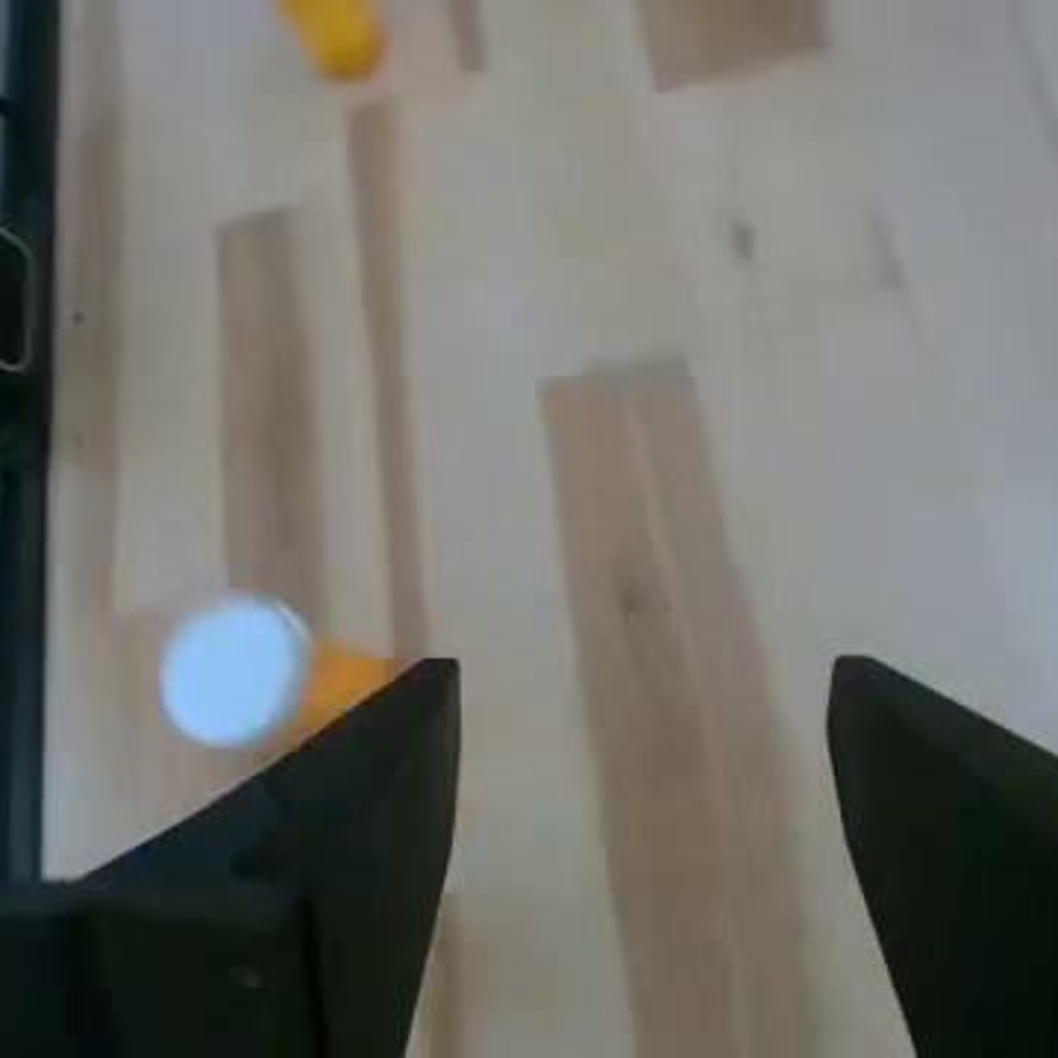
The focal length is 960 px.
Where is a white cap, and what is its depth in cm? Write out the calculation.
Pixel: (236, 656)
Opposite edges: (236, 598), (236, 745)
Apparent size = 745 - 598 = 147 px
Real size ≈ 2.6 cm
Distance from the camera = focal length * real size / apparent size = 960 * 2.6 / 147 = 17.0 cm
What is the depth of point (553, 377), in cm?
23.9
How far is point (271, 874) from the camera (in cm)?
6.2
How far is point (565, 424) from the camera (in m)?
0.235
